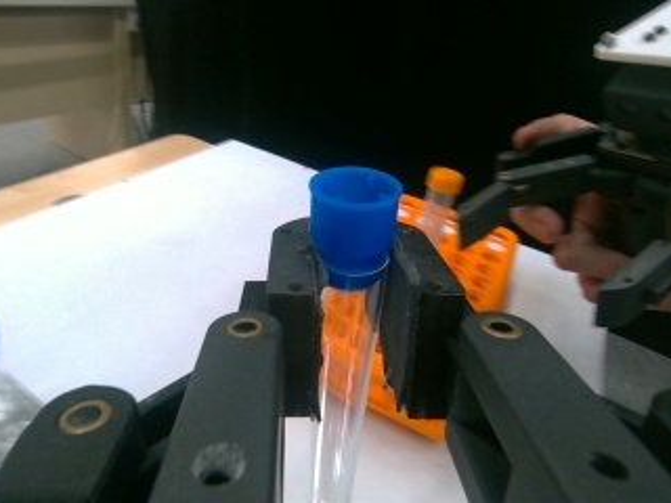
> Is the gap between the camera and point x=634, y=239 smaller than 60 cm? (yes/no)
yes
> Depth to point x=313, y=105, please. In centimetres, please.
128.2 cm
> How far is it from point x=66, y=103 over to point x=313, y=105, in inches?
37.0 in
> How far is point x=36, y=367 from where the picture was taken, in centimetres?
27.4 cm
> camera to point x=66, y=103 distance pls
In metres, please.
1.540 m
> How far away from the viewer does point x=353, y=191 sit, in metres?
0.100 m
